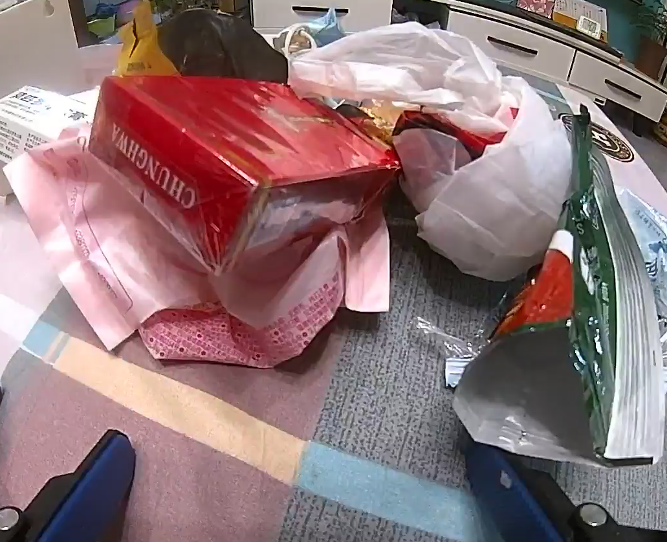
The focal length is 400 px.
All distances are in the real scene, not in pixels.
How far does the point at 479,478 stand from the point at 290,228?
74 mm

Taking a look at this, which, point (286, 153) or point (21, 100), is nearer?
point (286, 153)

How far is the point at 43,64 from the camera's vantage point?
0.256 meters

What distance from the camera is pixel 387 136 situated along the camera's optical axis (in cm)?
13.5

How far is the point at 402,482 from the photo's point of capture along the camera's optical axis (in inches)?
3.36

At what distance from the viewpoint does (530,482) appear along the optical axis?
68 mm

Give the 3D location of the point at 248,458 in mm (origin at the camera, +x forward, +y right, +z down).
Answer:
(87, -20, 45)

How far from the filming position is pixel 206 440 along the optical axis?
0.292ft

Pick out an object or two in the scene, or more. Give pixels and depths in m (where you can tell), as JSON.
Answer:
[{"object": "green foil pouch", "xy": [587, 339]}, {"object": "pink wrapper", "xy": [96, 248], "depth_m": 0.102}, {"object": "red box", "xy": [231, 171], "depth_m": 0.070}]

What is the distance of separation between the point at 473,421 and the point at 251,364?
0.059 metres

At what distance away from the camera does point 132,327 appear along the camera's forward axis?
0.346 ft

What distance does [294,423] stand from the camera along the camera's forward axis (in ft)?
0.310

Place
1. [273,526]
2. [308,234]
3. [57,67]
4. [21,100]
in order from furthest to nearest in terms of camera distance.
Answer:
[57,67], [21,100], [308,234], [273,526]

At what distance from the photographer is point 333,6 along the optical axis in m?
1.443

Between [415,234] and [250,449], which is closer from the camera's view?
[250,449]

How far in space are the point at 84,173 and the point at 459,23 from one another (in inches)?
70.60

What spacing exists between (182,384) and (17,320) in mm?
74

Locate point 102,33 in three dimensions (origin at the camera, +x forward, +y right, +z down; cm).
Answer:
(229.2, -170.3, -191.0)
